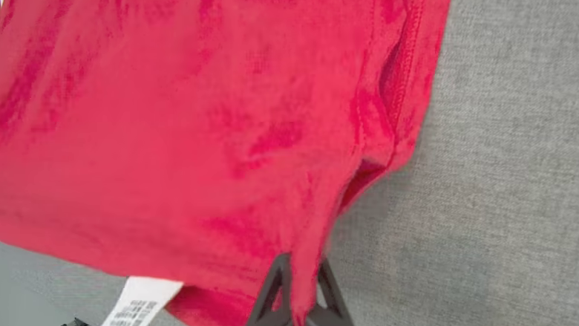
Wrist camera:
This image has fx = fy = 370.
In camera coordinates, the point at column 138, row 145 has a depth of 22.1 centimetres.
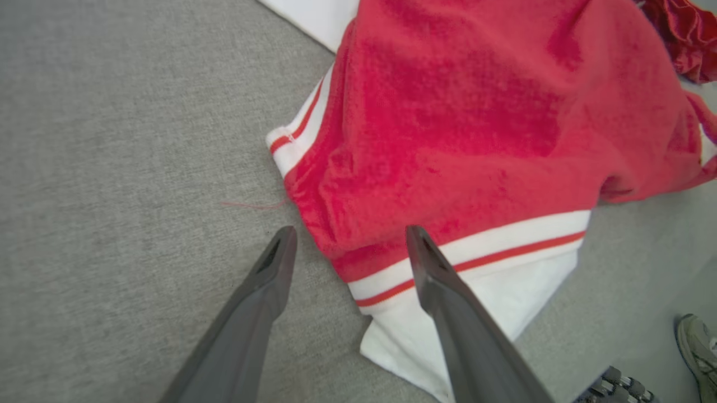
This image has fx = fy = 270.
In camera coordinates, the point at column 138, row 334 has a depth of 9.5 centimetres.
